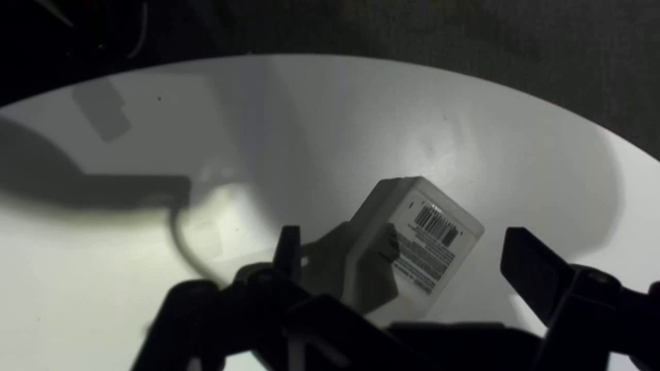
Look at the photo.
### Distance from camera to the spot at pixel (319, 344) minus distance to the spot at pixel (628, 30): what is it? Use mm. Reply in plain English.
Something like -994 mm.

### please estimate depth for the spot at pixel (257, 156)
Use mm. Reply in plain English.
Around 245 mm.

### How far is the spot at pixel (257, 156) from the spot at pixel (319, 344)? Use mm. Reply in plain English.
Around 176 mm, point to point.

